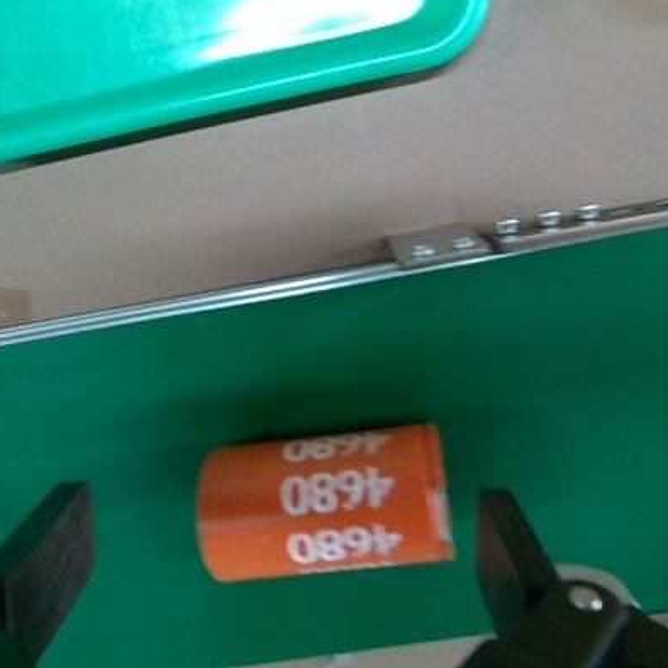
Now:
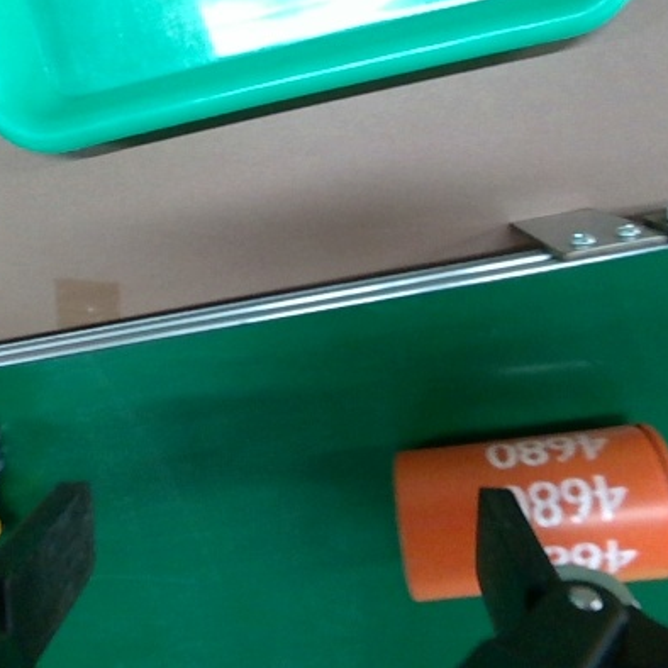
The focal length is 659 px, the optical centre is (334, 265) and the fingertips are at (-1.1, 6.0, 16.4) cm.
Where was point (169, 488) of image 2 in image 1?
[23, 483]
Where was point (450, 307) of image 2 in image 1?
[282, 315]
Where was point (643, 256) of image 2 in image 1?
[468, 266]
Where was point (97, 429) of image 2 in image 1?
out of view
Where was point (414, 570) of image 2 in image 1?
[213, 554]
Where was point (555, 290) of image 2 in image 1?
[384, 297]
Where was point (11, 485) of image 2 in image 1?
out of view
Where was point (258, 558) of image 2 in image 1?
[108, 547]
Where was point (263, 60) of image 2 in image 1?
[157, 86]
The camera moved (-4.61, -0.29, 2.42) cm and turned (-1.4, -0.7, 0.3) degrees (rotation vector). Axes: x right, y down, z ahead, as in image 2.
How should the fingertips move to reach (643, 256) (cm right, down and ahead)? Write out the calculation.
Match in image 1: (468, 266)
Lens distortion: small
With the camera's turn undone = (468, 266) rotated by (1.4, 0.7, -0.3) degrees = (476, 249)
Parallax in x = 476 - 643 = -167 px
Pixels from centre = 476 - 334 = 142 px
Depth = (focal length * move right - pixels from centre * move ahead) / parallax = (659 * (-4.61) - 142 * 2.42) / (-167) = (-3037.99 - 343.64) / (-167) = -3381.63 / (-167) = 20.2 cm
Right of the camera = (x - centre x) * depth / focal length = (643 - 334) * 20.2 / 659 = 9.5 cm
Down from the camera = (y - centre y) * depth / focal length = (256 - 265) * 20.2 / 659 = -0.3 cm
Offset = (right, down, depth) - fingertips = (9.5, -0.3, 20.2) - (-1.1, 6.0, 16.4) = (10.6, -6.3, 3.8) cm
Would closing now pinch that exact spot? no
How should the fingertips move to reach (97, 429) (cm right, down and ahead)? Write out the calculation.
Match in image 1: out of view, so can't triangulate
Estimated depth ~ 22.6 cm
Right of the camera = (x - centre x) * depth / focal length = (97 - 334) * 22.6 / 659 = -8.1 cm
Down from the camera = (y - centre y) * depth / focal length = (429 - 265) * 22.6 / 659 = 5.6 cm
Offset = (right, down, depth) - fingertips = (-8.1, 5.6, 22.6) - (-1.1, 6.0, 16.4) = (-7.0, -0.4, 6.2) cm
Would closing now pinch that exact spot? no
